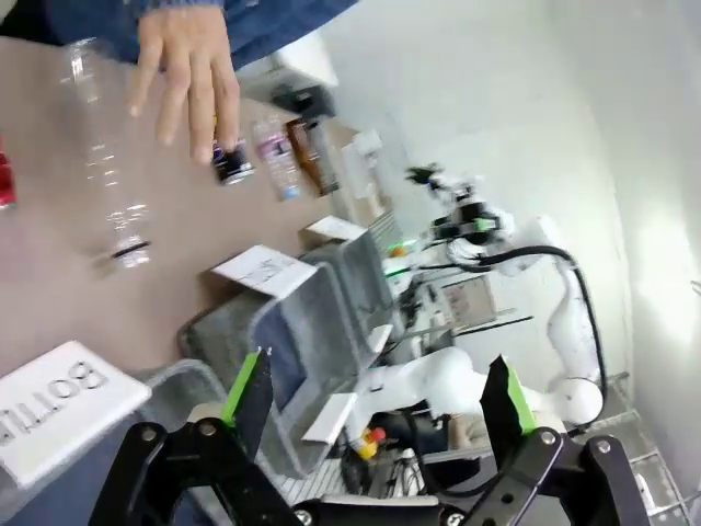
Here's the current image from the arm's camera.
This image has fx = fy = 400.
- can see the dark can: Yes.
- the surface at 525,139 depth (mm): 2992
